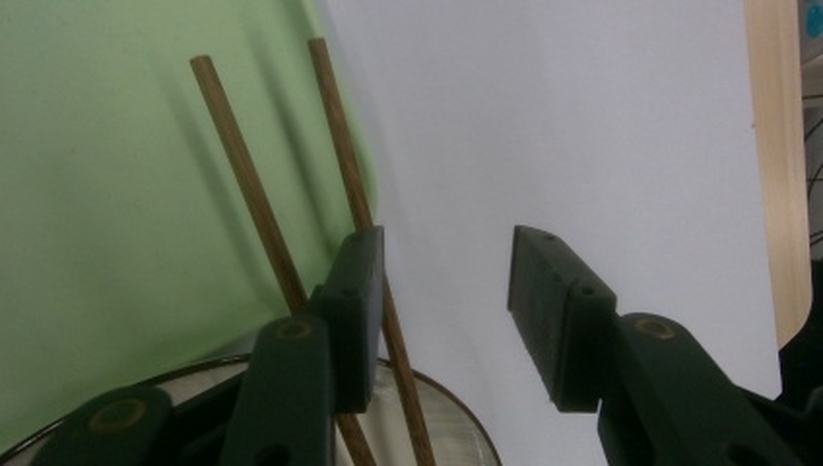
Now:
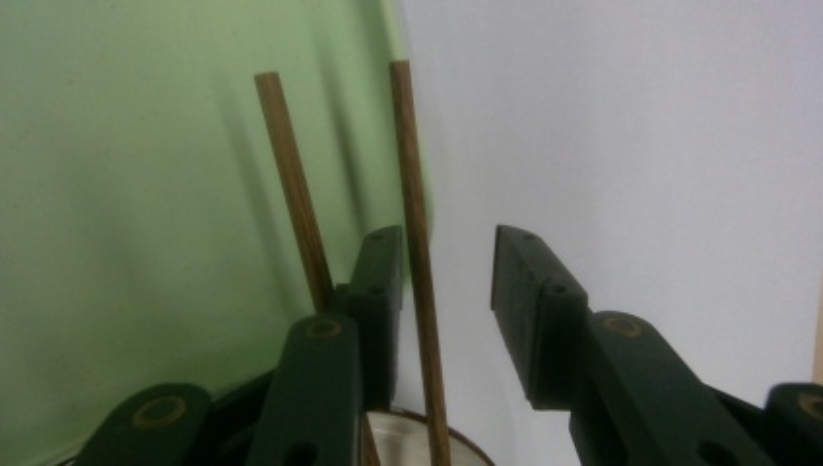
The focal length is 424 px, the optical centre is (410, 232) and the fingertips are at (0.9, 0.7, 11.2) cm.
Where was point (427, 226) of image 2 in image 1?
[371, 209]
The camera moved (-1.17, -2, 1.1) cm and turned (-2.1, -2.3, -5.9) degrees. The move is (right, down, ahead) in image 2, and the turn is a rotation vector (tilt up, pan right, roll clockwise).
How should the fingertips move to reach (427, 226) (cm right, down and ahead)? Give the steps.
Same point in image 1: (371, 209)
Lens distortion: small
With the camera's turn undone = (371, 209) rotated by (2.1, 2.3, 5.9) degrees = (391, 190)
Disparity in x = 391 - 427 = -36 px
Pixels from centre = 391 - 410 = -19 px
Depth = (focal length * move right - pixels from centre * move ahead) / disparity = (424 * (-1.17) - (-19) * 1.1) / (-36) = (-496.08 - (-20.9)) / (-36) = -475.18 / (-36) = 13.2 cm
Right of the camera = (x - centre x) * depth / focal length = (427 - 410) * 13.2 / 424 = 0.5 cm
Down from the camera = (y - centre y) * depth / focal length = (226 - 232) * 13.2 / 424 = -0.2 cm
Offset = (right, down, depth) - fingertips = (0.5, -0.2, 13.2) - (0.9, 0.7, 11.2) = (-0.4, -0.9, 2.0) cm
Would the fingertips close on that exact spot? no
